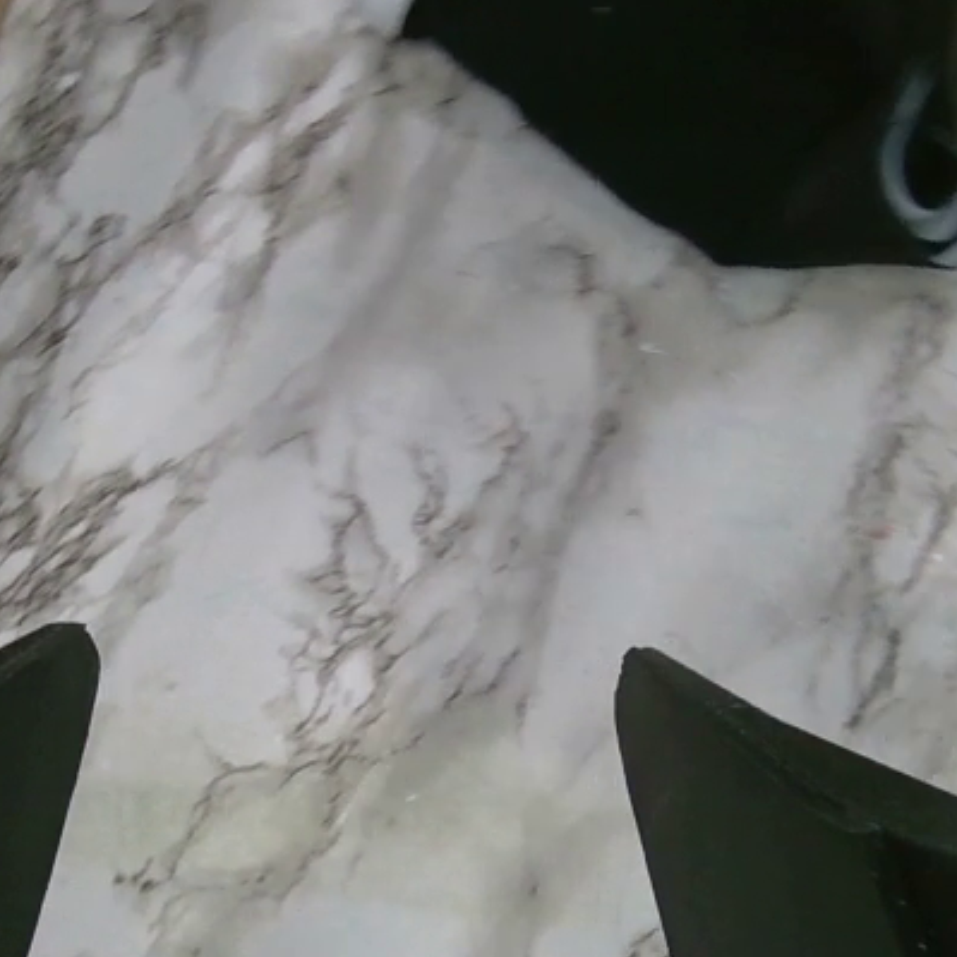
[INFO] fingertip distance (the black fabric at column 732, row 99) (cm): 21.4
